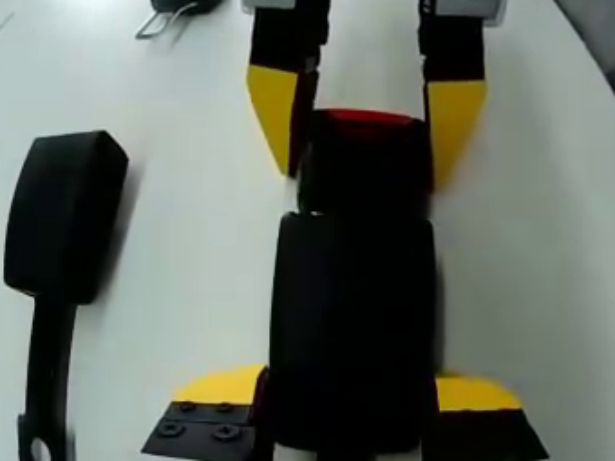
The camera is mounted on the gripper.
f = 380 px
What distance separates point <151, 223> from the camera in centimeters?
=> Depth: 16.0 centimetres.
How far away does point <132, 149> sit from the point where this was shot in centimeters?
=> Its depth is about 18.0 centimetres.
Find the depth of point <476, 402>. Use centimeters.
=> Looks like 8.3 centimetres.
From the camera's point of view, is point <389, 6> more than 10 centimetres away? Write 1 for yes and 0 for no.
=> 1
Can you measure point <476, 402> to point <105, 299> in centimeters?
=> roughly 14.2 centimetres
How far into the scene is point <96, 159>, counting from the camera in centimeters?
=> 14.6 centimetres from the camera.
Tell me the distance from the camera to point <105, 299>. Use centimeters.
=> The depth is 14.6 centimetres.
